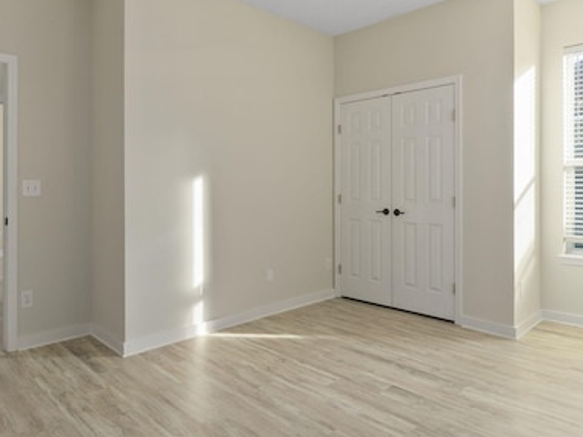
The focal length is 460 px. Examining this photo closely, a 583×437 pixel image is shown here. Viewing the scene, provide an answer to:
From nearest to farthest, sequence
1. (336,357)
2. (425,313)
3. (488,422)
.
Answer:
(488,422) → (336,357) → (425,313)

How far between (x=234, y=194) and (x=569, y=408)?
277 centimetres

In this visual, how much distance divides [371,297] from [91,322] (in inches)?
104

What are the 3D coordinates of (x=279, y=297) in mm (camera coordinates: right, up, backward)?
(-124, -755, -4460)

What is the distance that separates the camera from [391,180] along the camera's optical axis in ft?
14.7

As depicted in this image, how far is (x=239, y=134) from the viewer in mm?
4019

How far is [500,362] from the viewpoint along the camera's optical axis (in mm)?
3225

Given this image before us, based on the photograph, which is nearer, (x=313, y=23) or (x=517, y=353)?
(x=517, y=353)

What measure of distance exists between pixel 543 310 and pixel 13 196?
4.46 meters

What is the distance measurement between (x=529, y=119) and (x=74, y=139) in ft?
12.3

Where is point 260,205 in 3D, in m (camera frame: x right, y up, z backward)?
(-0.29, 0.13, -4.26)

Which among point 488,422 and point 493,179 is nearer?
point 488,422

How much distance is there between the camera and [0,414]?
2.45 metres

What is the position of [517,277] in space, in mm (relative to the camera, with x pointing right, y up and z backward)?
(1805, -465, -3727)

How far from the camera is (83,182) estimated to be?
3629 millimetres

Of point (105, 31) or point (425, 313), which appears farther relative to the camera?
point (425, 313)

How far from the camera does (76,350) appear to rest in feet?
11.1

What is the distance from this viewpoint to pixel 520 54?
3.67 meters

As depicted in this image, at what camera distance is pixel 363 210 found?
4755mm

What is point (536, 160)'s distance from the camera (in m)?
4.00

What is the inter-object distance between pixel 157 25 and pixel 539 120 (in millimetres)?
3325

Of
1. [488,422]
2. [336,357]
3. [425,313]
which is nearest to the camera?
[488,422]

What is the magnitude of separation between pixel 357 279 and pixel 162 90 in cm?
273
